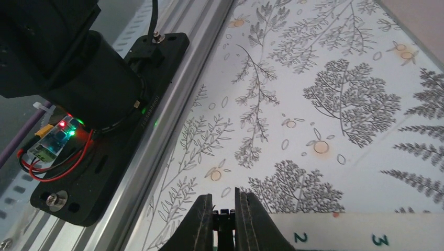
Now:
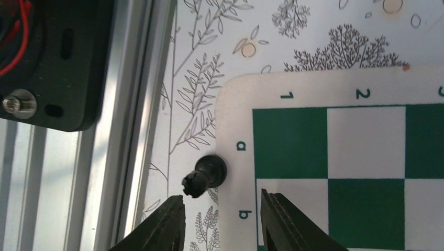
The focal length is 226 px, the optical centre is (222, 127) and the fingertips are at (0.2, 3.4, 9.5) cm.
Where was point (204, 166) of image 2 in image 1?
out of view
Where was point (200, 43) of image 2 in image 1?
[184, 169]
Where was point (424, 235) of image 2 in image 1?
out of view
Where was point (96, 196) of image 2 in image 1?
out of view
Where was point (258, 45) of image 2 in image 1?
[223, 172]
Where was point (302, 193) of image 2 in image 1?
out of view
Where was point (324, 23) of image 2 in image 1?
[271, 158]
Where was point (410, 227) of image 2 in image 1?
out of view
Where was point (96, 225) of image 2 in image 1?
out of view
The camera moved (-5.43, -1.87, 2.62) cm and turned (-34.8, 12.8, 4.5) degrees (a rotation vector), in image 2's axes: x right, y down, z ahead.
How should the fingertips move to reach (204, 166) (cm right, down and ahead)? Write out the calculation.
Same point in image 1: out of view, so can't triangulate
Depth ~ 11.7 cm
Right of the camera = (x - centre x) * depth / focal length = (204 - 222) * 11.7 / 226 = -0.9 cm
Down from the camera = (y - centre y) * depth / focal length = (166 - 127) * 11.7 / 226 = 2.0 cm
Offset = (right, down, depth) - fingertips = (-0.9, 2.0, 11.7) - (0.2, 3.4, 9.5) = (-1.1, -1.4, 2.2) cm
Between the fingers? no
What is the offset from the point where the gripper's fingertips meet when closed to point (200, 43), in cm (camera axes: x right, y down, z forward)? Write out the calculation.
Same point in image 1: (184, 169)
Lens distortion: small
Corrected for the turn = (184, 169) rotated by (34.8, -12.8, -4.5) degrees = (120, 28)
Disparity in x = 120 - 200 = -80 px
Pixels from centre = 120 - 222 = -102 px
Depth = (focal length * move right - pixels from centre * move ahead) / disparity = (226 * (-5.43) - (-102) * 2.62) / (-80) = (-1227.18 - (-267.24)) / (-80) = -959.94 / (-80) = 12.0 cm
Right of the camera = (x - centre x) * depth / focal length = (200 - 222) * 12.0 / 226 = -1.2 cm
Down from the camera = (y - centre y) * depth / focal length = (43 - 127) * 12.0 / 226 = -4.5 cm
Offset = (right, down, depth) - fingertips = (-1.2, -4.5, 12.0) - (0.2, 3.4, 9.5) = (-1.4, -7.9, 2.5) cm
Between the fingers? no
